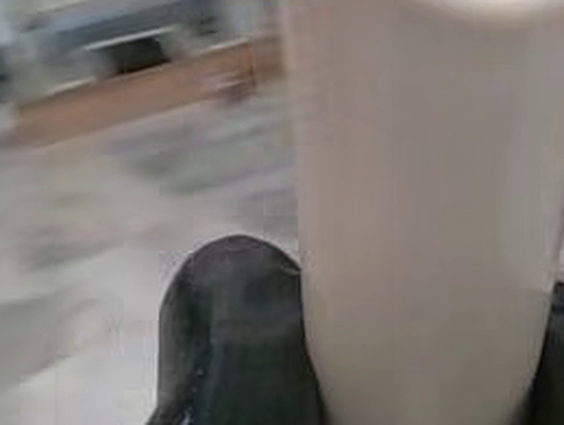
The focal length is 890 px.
Q: Find the depth of the spot at (x=231, y=358). Round it.
A: The depth is 7 centimeters.
Q: If you measured straight from the spot at (x=336, y=380) to the spot at (x=538, y=406) with a ruler, what would you get? Round it.
A: Best guess: 2 centimeters.
Q: So how far away from us is the spot at (x=336, y=380) in this picture? Round it.
A: I'd say 7 centimeters.
Q: Find the distance between the spot at (x=538, y=406) and the camera. Round it.
A: 8 centimeters.
